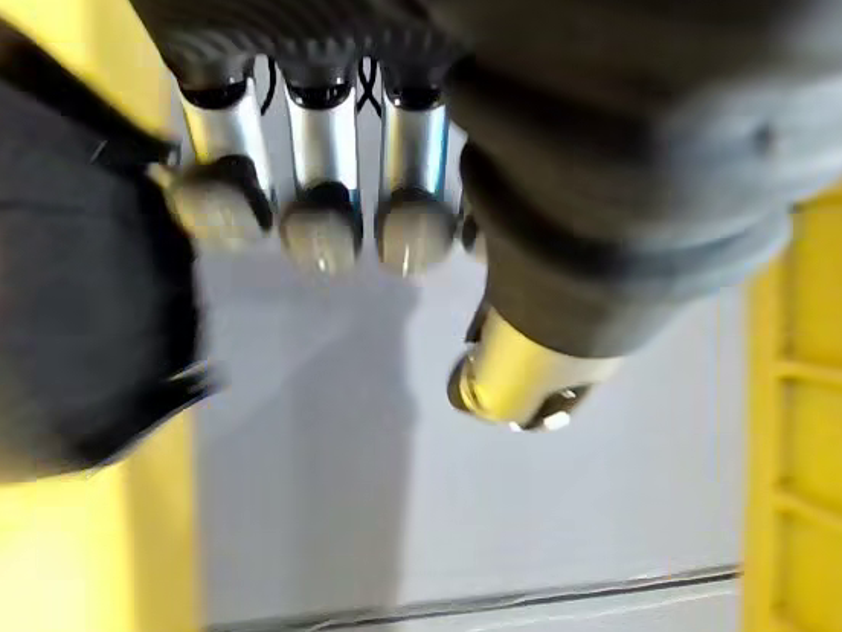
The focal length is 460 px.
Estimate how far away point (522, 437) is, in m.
0.852
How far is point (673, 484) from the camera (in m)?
0.940
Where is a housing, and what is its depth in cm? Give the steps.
Position in the image: (58, 296)
Endpoints: (52, 57), (52, 475)
Span in the image = 475 - 57 = 418 px
Actual span ~ 19.5 cm
Distance from the camera = focal length * actual span / span in the image = 460 * 19.5 / 418 = 21.5 cm
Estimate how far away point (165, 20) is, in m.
0.072
